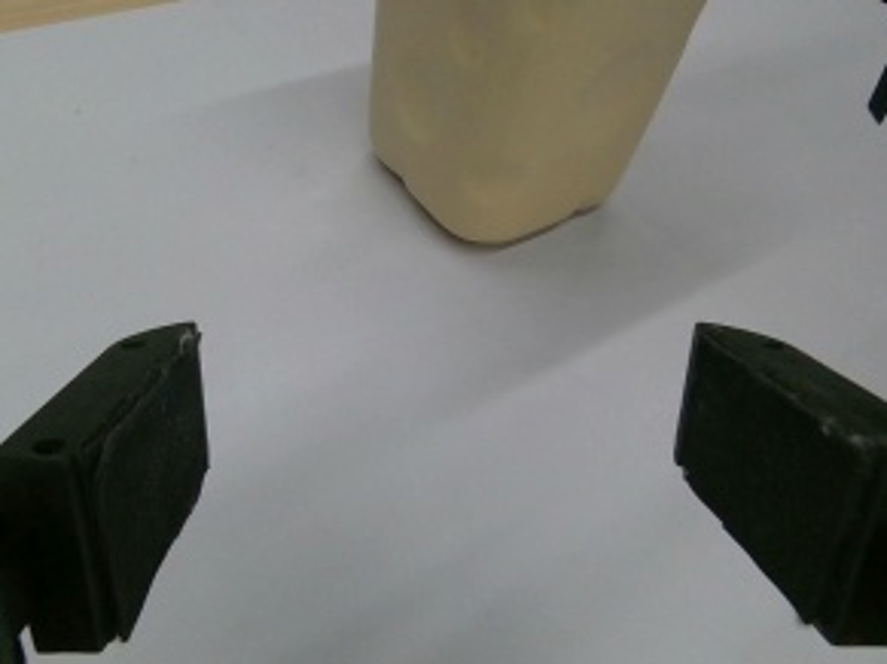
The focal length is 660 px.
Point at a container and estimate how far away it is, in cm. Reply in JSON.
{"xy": [519, 126], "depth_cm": 20.1}
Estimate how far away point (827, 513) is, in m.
0.076
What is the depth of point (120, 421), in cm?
7.4
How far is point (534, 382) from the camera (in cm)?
21.6
